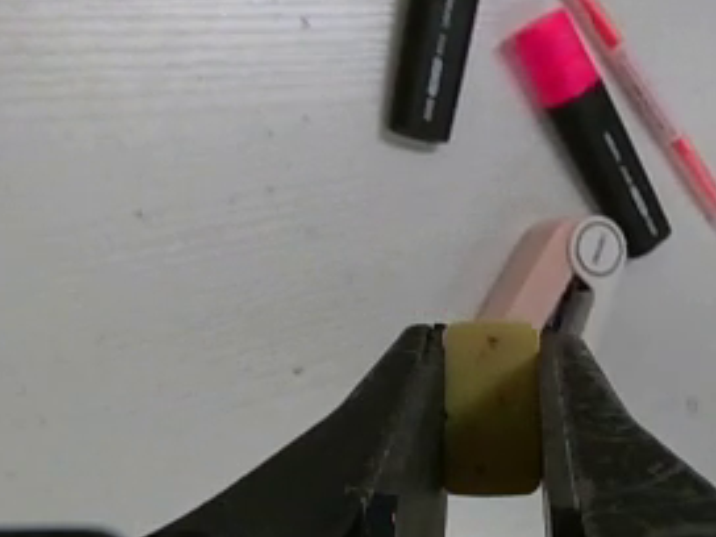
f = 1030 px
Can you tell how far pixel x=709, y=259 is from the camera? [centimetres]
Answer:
43.7cm
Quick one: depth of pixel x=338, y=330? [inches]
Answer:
14.6in
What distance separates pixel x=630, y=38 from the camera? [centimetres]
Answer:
42.5cm
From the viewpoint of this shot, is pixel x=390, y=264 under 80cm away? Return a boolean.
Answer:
true
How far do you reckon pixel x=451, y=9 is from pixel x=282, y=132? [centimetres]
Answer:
7.7cm
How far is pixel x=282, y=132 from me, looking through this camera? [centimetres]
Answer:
36.7cm
